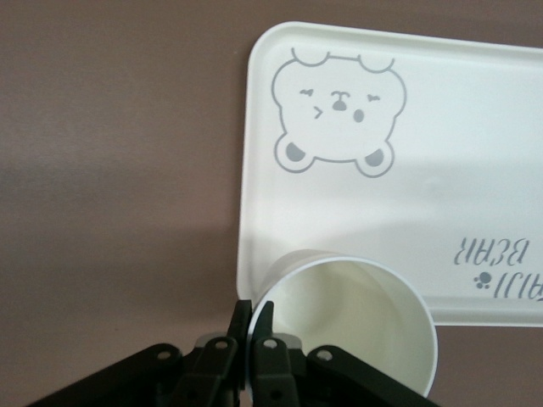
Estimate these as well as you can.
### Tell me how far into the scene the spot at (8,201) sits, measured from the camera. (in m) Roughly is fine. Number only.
0.24

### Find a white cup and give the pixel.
(357,318)

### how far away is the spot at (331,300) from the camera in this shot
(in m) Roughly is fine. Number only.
0.23

